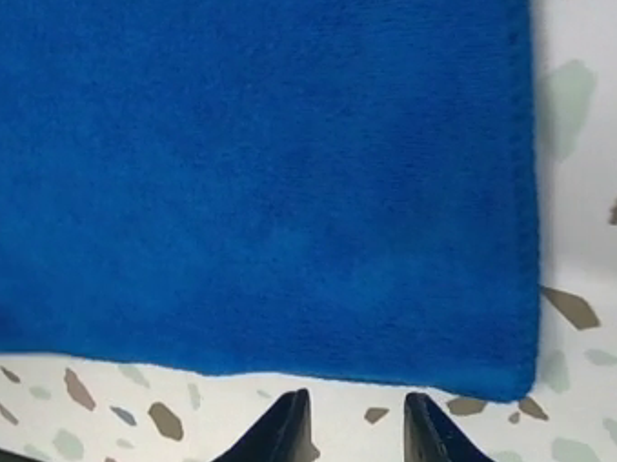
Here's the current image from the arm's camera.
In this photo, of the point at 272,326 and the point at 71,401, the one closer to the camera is the point at 272,326.
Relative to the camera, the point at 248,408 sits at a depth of 9.9 in.
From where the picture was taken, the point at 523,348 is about 7.4 in away.
